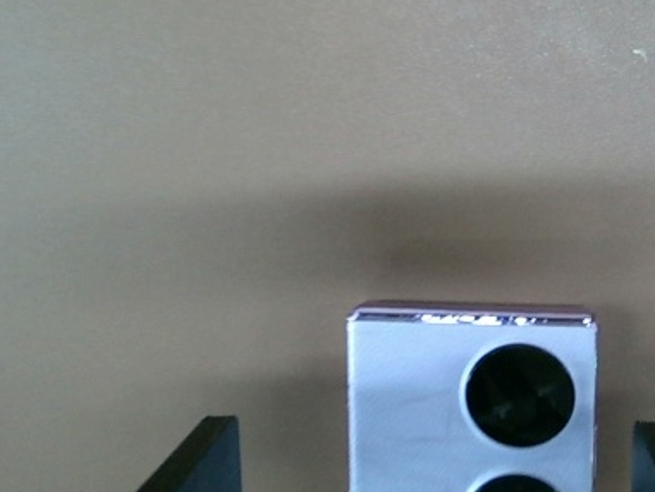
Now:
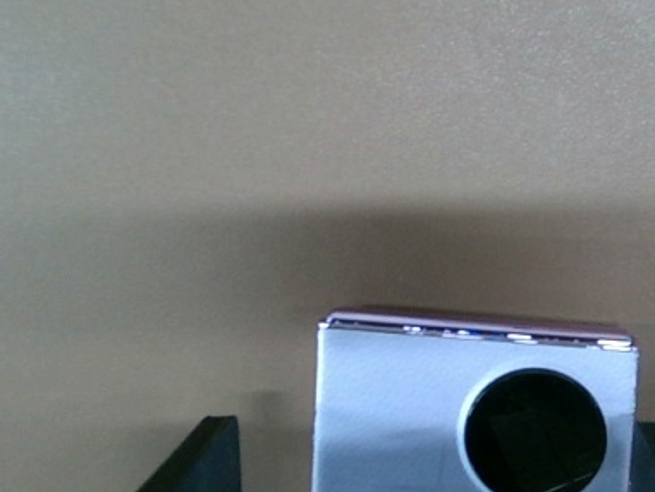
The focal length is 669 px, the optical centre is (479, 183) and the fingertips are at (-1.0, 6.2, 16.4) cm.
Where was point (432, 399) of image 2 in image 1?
[439, 371]
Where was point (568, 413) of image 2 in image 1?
[544, 373]
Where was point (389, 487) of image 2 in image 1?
[410, 439]
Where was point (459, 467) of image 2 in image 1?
[463, 421]
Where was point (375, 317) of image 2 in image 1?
[392, 309]
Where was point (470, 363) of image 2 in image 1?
[466, 342]
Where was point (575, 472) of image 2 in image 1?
[552, 418]
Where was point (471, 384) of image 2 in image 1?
[468, 358]
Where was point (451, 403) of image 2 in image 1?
[453, 373]
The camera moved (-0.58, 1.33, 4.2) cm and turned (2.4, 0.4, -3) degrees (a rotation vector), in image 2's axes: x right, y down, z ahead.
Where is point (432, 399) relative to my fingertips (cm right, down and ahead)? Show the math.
Same point in image 1: (439, 371)
Lens distortion: small
With the camera's turn undone = (439, 371) rotated by (-2.4, -0.4, 3) degrees = (423, 399)
Parallax in x = 423 - 432 = -9 px, too small to triangulate
Depth ≈ 15.1 cm
Right of the camera = (x - centre x) * depth / focal length = (432 - 479) * 15.1 / 669 = -1.1 cm
Down from the camera = (y - centre y) * depth / focal length = (399 - 183) * 15.1 / 669 = 4.9 cm
From the fingertips = (right, down, depth) - fingertips = (-1.1, 4.9, 15.1) - (-1.0, 6.2, 16.4) = (-0.1, -1.3, -1.3) cm
Between the fingers? maybe
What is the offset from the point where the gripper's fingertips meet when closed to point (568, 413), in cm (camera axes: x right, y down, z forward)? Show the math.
Same point in image 1: (544, 373)
Lens distortion: small
With the camera's turn undone = (544, 373) rotated by (-2.4, -0.4, 3) degrees = (529, 407)
Parallax in x = 529 - 568 = -39 px
Pixels from centre = 529 - 479 = 50 px
Depth = (focal length * move right - pixels from centre * move ahead) / parallax = (669 * (-0.58) - 50 * 4.2) / (-39) = (-388.02 - 210) / (-39) = -598.02 / (-39) = 15.3 cm
Right of the camera = (x - centre x) * depth / focal length = (568 - 479) * 15.3 / 669 = 2.0 cm
Down from the camera = (y - centre y) * depth / focal length = (413 - 183) * 15.3 / 669 = 5.3 cm
From the fingertips = (right, down, depth) - fingertips = (2.0, 5.3, 15.3) - (-1.0, 6.2, 16.4) = (3.0, -0.9, -1.1) cm
Between the fingers? maybe
